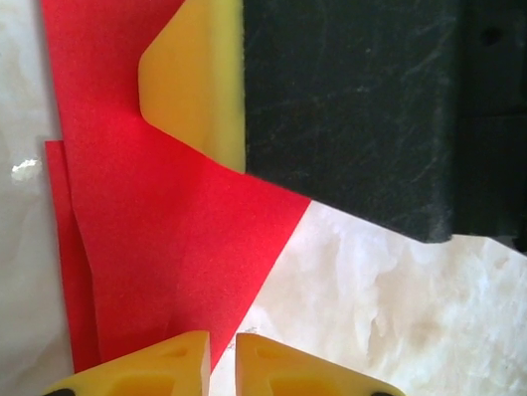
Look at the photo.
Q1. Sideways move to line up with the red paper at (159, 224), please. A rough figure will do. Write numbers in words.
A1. left seventeen millimetres

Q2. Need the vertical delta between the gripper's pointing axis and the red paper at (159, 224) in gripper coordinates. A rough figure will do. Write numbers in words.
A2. up twenty-four millimetres

